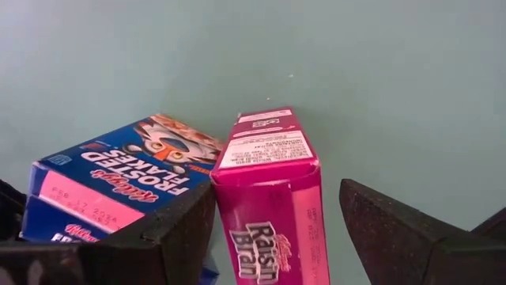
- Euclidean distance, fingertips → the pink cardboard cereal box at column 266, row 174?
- 1.8 centimeters
